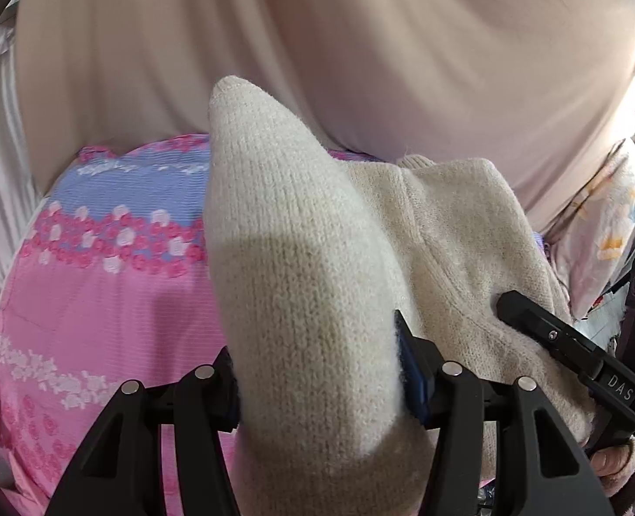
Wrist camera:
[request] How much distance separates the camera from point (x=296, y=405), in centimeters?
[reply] 7.6
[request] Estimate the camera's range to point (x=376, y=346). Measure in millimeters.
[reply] 86
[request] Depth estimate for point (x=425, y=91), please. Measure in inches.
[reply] 13.5
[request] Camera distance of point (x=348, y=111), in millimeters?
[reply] 442
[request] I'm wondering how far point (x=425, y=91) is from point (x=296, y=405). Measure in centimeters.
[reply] 44.3
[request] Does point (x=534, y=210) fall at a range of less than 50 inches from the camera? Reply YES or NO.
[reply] YES
